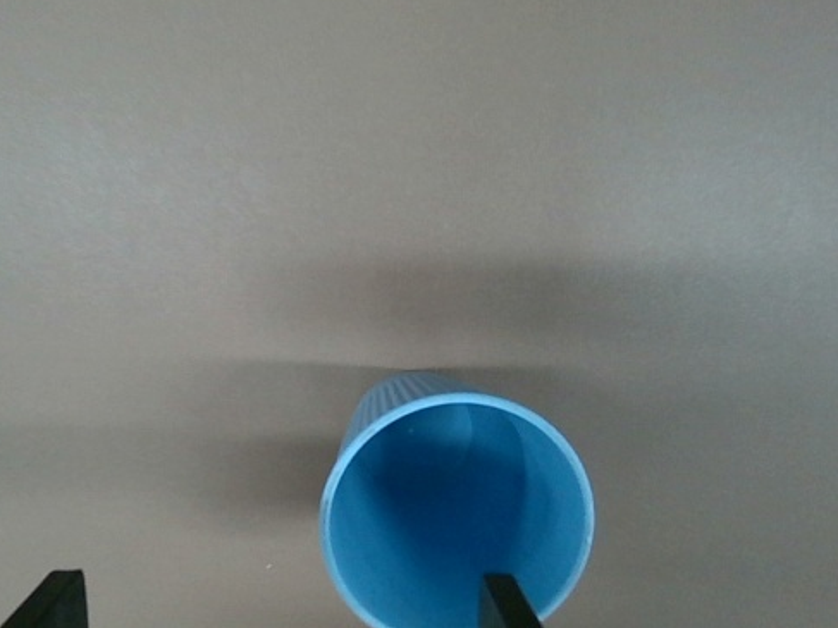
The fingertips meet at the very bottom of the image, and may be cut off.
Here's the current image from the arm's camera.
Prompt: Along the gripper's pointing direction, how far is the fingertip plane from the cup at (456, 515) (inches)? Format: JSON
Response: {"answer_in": 4}

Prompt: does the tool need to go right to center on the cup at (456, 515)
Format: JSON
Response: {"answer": true}

